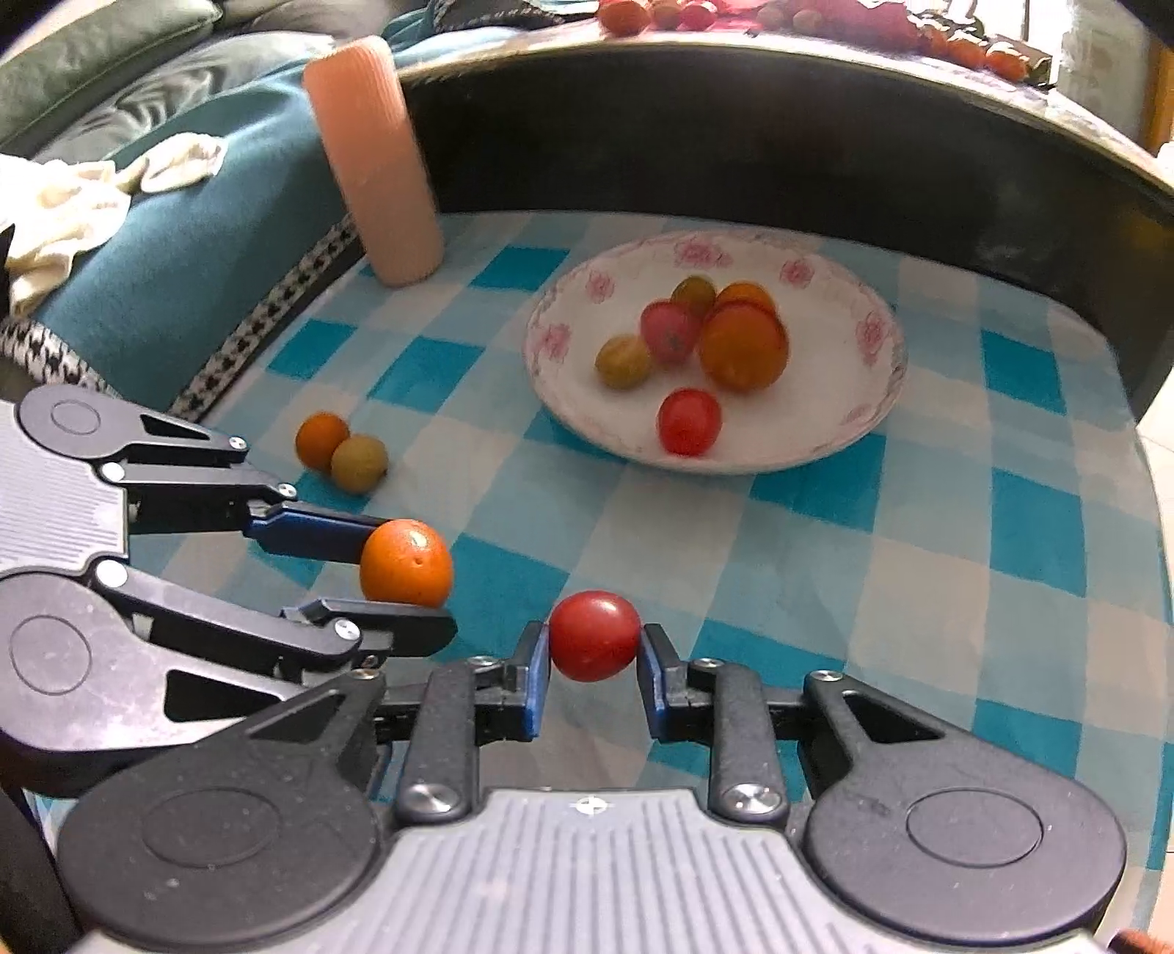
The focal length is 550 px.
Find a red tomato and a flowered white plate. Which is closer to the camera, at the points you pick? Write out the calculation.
Red tomato: pixel (593, 624), depth ≈ 13.9 cm
Flowered white plate: pixel (841, 379), depth ≈ 23.7 cm
Comparison: 13.9 < 23.7
Closer to the camera: red tomato
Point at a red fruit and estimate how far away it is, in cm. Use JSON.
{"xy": [670, 329], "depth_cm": 24.7}
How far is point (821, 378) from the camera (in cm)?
24.2
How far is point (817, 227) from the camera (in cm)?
30.9
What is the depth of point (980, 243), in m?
0.25
